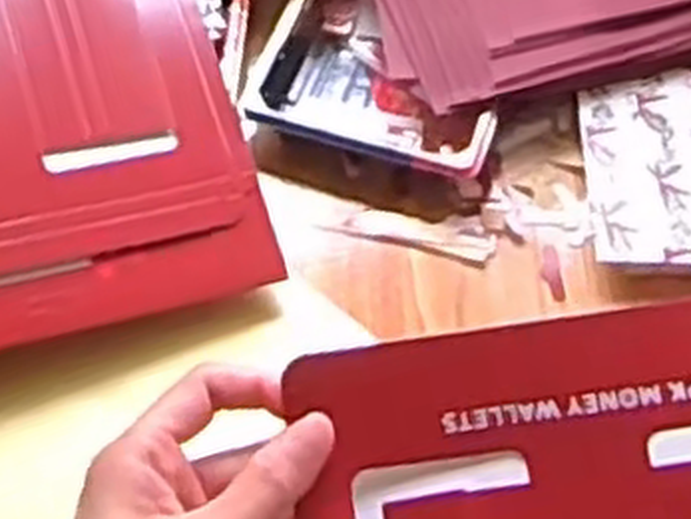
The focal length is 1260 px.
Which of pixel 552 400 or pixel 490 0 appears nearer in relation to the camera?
pixel 552 400

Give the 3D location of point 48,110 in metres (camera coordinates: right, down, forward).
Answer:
(-0.131, -0.066, 0.550)

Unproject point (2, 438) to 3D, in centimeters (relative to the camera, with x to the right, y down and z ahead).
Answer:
(-13.7, 7.1, 50.7)

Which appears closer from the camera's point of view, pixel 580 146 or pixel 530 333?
pixel 530 333

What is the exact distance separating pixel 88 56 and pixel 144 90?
0.033 metres

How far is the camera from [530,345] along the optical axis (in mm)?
432

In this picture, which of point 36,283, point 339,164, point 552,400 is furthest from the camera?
point 339,164

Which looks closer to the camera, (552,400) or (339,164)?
(552,400)

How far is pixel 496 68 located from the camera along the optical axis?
573 millimetres

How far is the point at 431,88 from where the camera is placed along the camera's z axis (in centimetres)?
57.4

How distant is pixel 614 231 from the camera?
54.9 centimetres

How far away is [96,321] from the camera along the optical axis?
0.516 m

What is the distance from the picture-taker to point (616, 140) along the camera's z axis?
57.3 cm

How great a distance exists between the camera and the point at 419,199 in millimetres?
573

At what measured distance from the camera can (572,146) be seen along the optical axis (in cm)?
58.2

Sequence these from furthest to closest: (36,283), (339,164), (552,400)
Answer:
(339,164)
(36,283)
(552,400)

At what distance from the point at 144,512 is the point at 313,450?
5.8 cm

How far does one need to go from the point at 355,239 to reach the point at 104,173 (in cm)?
11.3

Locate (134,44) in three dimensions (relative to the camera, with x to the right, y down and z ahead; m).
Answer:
(-0.096, -0.098, 0.567)

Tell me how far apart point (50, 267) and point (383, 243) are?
0.470 ft

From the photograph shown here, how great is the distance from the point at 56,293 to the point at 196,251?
0.061 meters

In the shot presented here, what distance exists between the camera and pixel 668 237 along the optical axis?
1.793 feet
